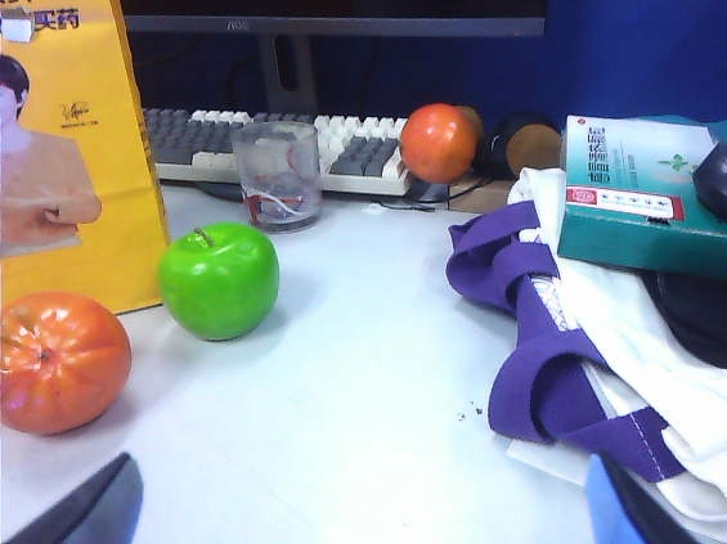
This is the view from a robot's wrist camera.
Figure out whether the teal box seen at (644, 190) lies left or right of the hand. right
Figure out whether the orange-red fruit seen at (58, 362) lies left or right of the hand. left
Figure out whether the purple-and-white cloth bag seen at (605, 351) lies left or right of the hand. right
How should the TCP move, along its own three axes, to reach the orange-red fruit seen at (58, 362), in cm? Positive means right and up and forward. (-18.1, -13.4, 15.9)
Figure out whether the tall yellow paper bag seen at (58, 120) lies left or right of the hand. left
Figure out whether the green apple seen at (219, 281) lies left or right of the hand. left
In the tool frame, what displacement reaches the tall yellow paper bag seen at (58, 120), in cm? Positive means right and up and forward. (-23.1, -5.5, 29.6)
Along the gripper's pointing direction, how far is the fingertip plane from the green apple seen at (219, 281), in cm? 24.0
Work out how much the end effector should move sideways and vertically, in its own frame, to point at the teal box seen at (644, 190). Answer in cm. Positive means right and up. (14.7, -9.2)
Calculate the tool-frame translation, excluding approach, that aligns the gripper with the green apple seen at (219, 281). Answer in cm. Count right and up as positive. (-12.4, -14.1)
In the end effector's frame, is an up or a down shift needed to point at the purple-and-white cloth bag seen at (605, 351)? down
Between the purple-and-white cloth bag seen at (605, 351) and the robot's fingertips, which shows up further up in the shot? the purple-and-white cloth bag seen at (605, 351)
